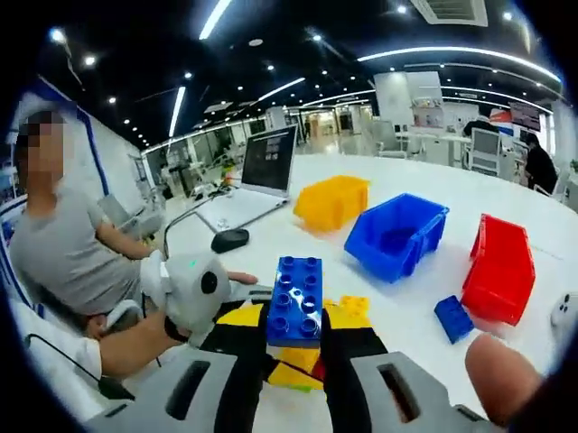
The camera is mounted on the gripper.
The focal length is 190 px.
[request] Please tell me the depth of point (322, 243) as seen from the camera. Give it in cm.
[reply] 38.6 cm.
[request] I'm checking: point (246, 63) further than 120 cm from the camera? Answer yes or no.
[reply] Yes.
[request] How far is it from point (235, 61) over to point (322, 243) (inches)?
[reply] 152.2 in.
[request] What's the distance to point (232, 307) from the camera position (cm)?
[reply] 19.3 cm.
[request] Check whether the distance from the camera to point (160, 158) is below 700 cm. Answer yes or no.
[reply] Yes.
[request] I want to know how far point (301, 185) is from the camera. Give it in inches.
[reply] 29.9 in.
